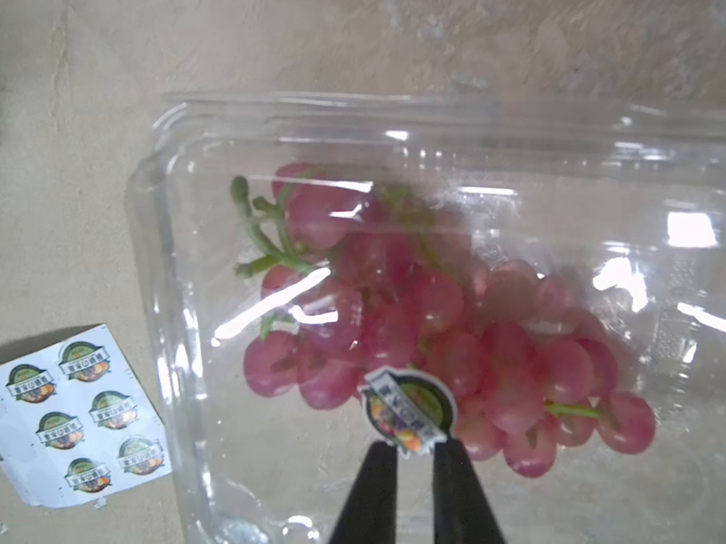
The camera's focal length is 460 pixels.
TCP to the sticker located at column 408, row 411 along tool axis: 0.011 m
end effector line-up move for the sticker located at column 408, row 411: 0.002 m to the left; 0.005 m up
